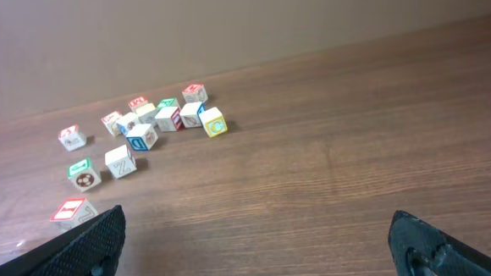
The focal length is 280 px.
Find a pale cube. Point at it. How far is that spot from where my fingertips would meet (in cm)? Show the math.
Where the fingertips would meet: at (256, 223), depth ~ 9.5 cm
Pale cube: at (72, 139), depth ~ 47.2 cm
Ahead = object depth - fingertip depth = 47.2 - 9.5 = 37.7 cm
Right of the fingertips ~ -32.0 cm
Down from the fingertips ~ -0.6 cm
Straight-line distance = sqrt(ahead**2 + right**2 + down**2) = sqrt(37.7**2 + (-32.0)**2 + (-0.6)**2) = 49.5 cm
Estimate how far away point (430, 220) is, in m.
0.238
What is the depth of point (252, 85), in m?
0.525
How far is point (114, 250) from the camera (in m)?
0.089
